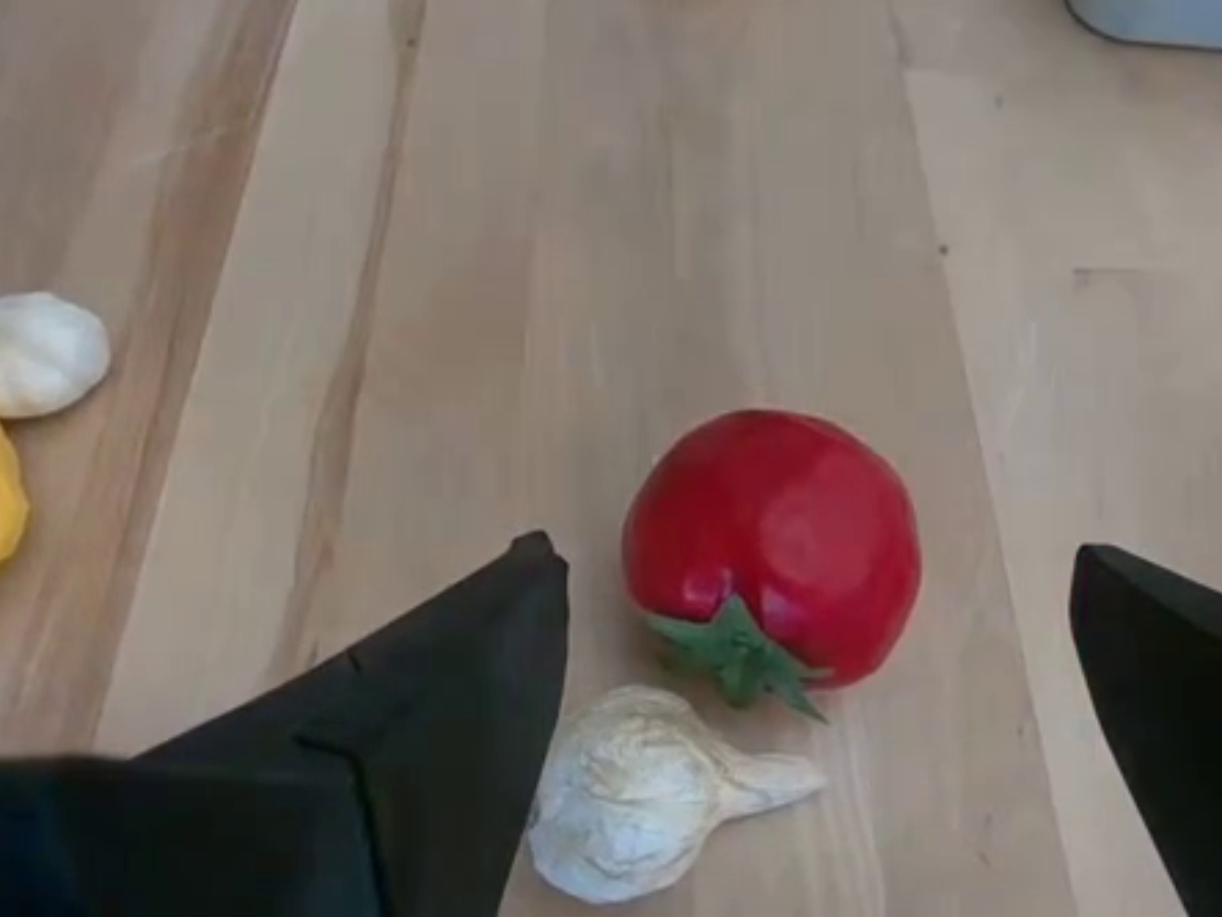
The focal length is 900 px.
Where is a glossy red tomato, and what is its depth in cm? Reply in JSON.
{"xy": [774, 527], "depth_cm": 18.8}
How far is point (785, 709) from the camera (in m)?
0.232
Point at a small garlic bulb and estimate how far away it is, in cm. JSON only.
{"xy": [28, 342], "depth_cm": 23.2}
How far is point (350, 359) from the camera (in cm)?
26.5
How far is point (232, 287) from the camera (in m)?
0.272
